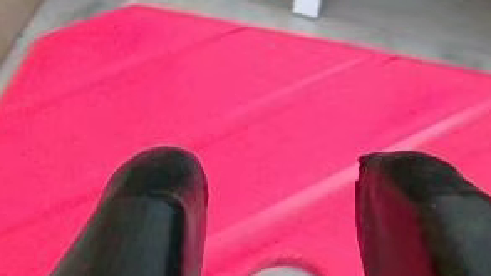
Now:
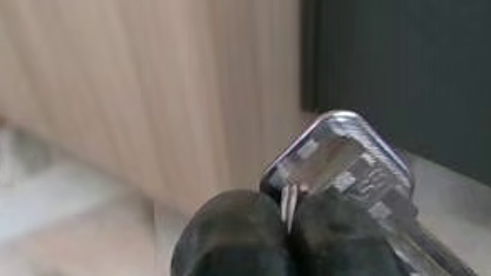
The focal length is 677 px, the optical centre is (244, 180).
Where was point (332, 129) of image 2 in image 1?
moved
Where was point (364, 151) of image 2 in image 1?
moved
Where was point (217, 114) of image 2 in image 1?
out of view
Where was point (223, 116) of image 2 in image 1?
out of view
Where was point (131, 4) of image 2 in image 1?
out of view
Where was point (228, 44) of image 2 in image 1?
out of view
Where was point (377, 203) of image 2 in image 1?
moved
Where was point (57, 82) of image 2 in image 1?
out of view
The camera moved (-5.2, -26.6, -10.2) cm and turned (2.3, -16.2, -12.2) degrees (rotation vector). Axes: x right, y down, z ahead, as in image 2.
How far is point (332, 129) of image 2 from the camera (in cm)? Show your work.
In image 1: it moved, so can't triangulate
Depth ≈ 11.0 cm
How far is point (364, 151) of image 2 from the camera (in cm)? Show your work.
In image 1: it moved, so can't triangulate
Depth ≈ 10.6 cm
